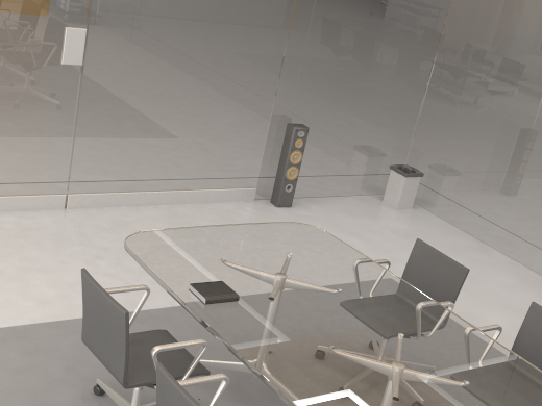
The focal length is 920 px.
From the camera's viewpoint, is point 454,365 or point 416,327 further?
point 416,327

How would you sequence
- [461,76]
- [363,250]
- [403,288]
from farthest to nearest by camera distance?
[461,76]
[363,250]
[403,288]

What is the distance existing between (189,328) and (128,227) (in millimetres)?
1503

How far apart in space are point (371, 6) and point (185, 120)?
6.26ft

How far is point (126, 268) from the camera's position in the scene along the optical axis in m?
6.10

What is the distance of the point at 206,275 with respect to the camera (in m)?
4.49

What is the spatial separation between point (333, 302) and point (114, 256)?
2203 millimetres

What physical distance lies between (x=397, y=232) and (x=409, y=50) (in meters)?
1.65

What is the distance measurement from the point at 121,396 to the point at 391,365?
1467mm

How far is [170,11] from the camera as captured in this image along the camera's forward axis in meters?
6.72

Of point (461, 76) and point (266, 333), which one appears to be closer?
point (266, 333)

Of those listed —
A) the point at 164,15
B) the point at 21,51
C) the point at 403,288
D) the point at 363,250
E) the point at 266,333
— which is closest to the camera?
the point at 266,333

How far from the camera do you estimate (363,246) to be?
24.2 feet

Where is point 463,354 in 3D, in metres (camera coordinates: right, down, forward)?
(0.89, 0.70, 4.24)

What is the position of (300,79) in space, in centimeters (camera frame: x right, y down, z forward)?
(24, -101, 766)

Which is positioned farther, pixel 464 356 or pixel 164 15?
pixel 164 15

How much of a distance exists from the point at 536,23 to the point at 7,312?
4.81 meters

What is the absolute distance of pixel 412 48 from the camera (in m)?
8.25

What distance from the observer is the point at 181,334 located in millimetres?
5381

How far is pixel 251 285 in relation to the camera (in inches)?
177

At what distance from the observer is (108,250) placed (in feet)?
20.7

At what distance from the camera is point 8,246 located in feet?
19.8

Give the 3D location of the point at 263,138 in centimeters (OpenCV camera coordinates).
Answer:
(-6, -52, 766)
